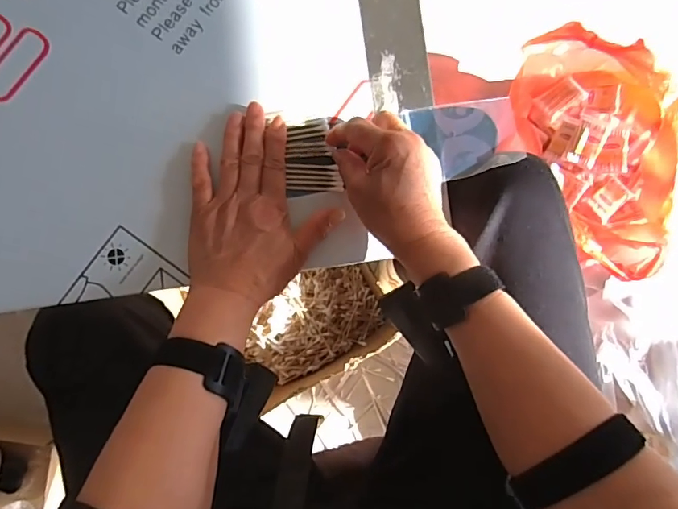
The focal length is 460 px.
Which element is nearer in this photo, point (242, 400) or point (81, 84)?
point (242, 400)

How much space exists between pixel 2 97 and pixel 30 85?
24 mm

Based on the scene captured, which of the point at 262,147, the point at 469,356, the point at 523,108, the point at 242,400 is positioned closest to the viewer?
the point at 469,356

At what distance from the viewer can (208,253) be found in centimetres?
36.5

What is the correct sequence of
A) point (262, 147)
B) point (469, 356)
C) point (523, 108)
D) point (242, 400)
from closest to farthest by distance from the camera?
point (469, 356), point (242, 400), point (262, 147), point (523, 108)

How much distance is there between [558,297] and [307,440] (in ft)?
0.798

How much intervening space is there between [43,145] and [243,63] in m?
0.184

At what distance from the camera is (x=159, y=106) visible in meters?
0.399

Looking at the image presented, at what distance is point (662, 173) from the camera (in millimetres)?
756

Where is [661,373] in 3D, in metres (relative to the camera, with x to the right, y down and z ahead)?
(0.463, 0.170, 0.654)

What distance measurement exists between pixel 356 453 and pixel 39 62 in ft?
1.457

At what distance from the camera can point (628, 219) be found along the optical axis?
2.572 ft

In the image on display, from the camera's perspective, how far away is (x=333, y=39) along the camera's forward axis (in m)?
0.409

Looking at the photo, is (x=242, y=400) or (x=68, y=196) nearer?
(x=242, y=400)

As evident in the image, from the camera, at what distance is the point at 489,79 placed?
2.911ft

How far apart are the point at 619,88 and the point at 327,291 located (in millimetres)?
618

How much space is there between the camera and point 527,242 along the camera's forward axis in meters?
0.368

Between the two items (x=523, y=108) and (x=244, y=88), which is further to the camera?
(x=523, y=108)

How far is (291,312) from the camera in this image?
759 millimetres

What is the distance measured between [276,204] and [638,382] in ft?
1.846

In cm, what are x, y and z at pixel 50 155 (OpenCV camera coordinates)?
(-24.8, -8.5, 39.1)

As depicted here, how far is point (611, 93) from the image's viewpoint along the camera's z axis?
79.1 cm

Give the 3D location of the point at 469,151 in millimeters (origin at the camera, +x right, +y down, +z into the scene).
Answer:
(116, -92, 408)
